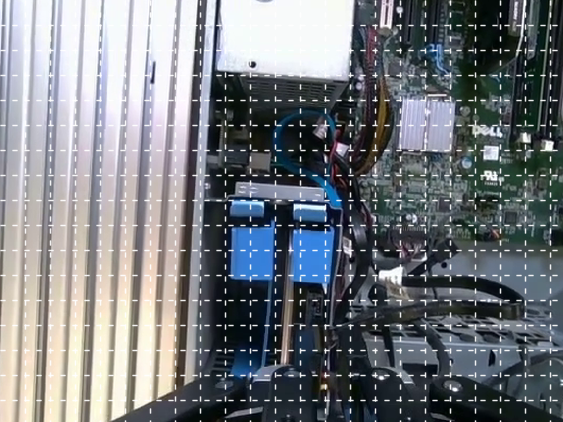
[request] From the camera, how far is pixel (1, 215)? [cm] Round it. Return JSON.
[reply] {"answer_cm": 36}
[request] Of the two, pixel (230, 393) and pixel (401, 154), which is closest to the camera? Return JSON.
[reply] {"answer": "pixel (230, 393)"}
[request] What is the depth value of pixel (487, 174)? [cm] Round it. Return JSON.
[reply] {"answer_cm": 34}
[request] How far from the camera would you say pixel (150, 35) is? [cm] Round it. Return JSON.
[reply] {"answer_cm": 36}
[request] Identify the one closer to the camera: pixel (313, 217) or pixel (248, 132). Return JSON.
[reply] {"answer": "pixel (313, 217)"}
